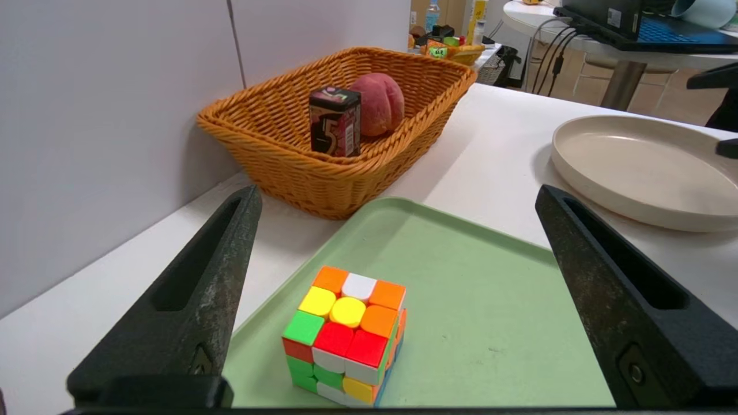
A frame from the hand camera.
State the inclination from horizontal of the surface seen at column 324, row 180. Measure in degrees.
about 57 deg
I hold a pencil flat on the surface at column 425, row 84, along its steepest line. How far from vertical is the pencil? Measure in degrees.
about 16 deg
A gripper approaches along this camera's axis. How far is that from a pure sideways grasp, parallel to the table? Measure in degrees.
about 39 deg
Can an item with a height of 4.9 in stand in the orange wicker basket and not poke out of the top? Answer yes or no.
no
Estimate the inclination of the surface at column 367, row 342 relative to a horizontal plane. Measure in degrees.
about 2 deg
